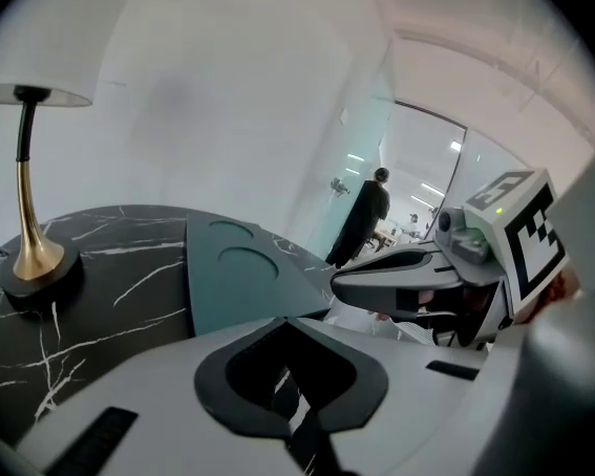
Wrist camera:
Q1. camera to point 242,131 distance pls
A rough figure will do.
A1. 0.46 m

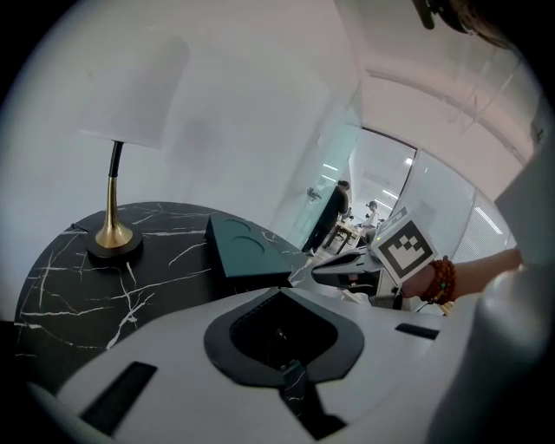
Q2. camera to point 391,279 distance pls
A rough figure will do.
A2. 0.12 m

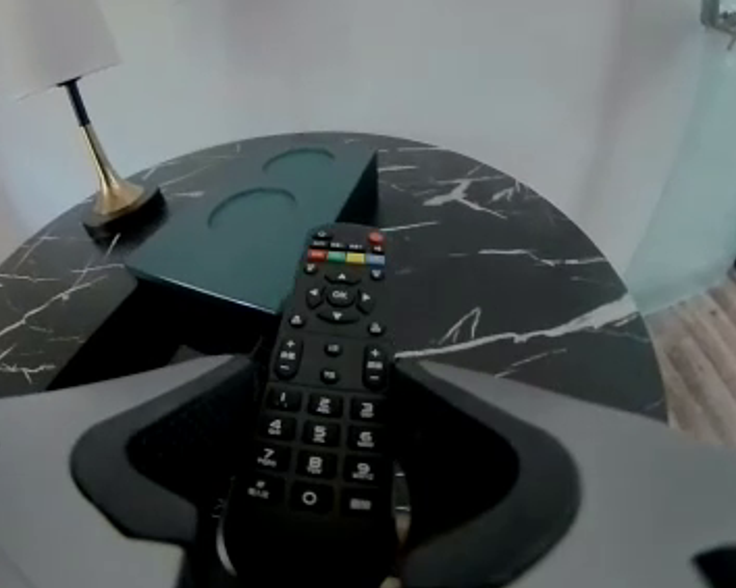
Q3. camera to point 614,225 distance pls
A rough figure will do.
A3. 0.84 m

